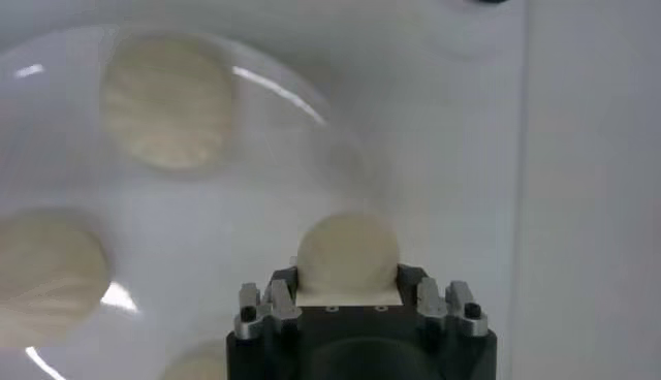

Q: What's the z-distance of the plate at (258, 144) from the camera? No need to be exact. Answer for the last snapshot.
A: 259 mm
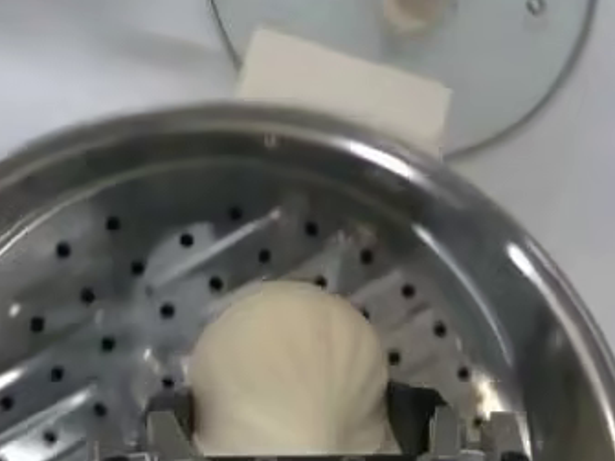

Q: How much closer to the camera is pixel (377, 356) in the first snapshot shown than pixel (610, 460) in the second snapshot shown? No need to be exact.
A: 87 mm
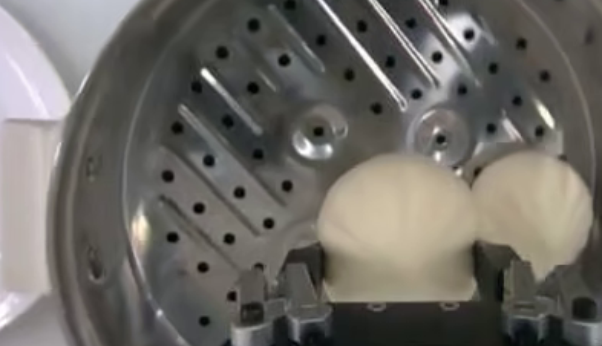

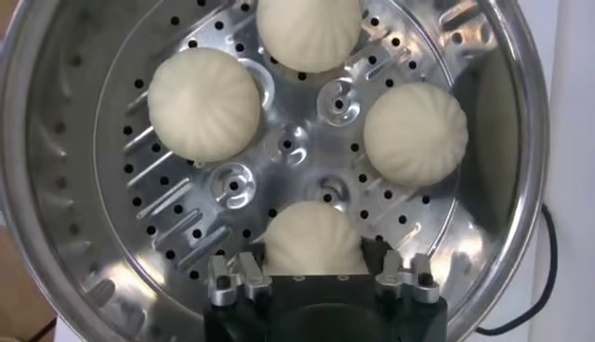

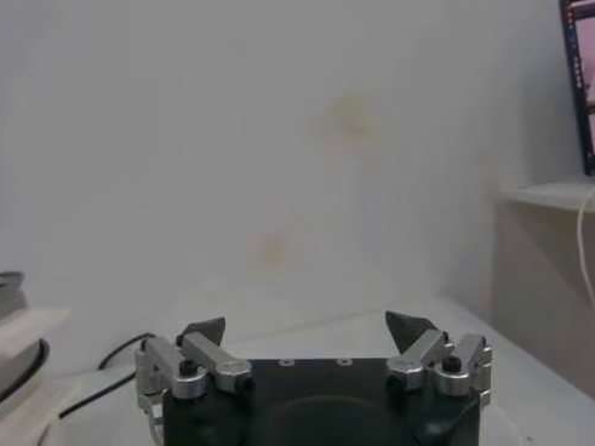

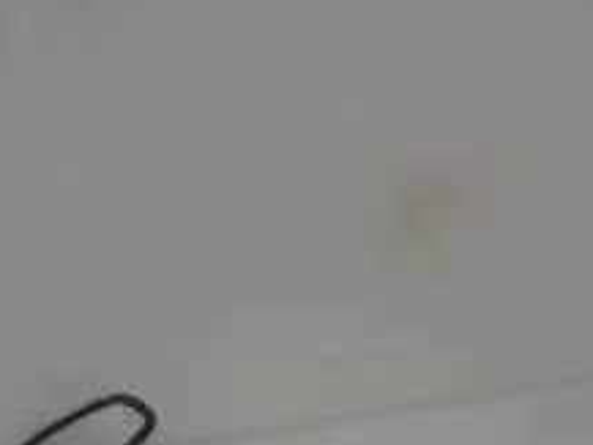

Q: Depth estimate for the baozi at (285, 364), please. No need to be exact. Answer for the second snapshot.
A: 217 mm
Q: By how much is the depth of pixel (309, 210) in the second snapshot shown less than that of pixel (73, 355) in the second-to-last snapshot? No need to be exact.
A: 382 mm
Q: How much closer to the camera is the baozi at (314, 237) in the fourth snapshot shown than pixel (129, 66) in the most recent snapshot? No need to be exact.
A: 409 mm
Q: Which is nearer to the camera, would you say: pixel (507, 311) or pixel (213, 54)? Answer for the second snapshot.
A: Pixel (507, 311)
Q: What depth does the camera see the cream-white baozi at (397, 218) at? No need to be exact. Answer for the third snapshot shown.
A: 220 mm
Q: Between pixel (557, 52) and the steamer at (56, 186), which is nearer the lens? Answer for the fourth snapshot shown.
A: The steamer at (56, 186)
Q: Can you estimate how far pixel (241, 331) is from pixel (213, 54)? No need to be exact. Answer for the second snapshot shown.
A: 258 mm
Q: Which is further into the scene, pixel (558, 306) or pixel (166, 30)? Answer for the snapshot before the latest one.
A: Pixel (558, 306)
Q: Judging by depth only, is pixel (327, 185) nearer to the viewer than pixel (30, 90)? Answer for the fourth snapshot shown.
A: Nope
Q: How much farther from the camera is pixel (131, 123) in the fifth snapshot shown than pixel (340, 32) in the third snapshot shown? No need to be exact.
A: 323 mm
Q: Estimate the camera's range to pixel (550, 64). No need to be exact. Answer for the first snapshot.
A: 350 mm
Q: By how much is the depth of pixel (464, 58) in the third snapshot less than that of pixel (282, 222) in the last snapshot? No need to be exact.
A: 349 mm
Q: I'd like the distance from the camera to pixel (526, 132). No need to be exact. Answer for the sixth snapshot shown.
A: 601 mm
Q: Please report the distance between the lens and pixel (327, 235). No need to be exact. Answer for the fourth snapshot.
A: 216 mm
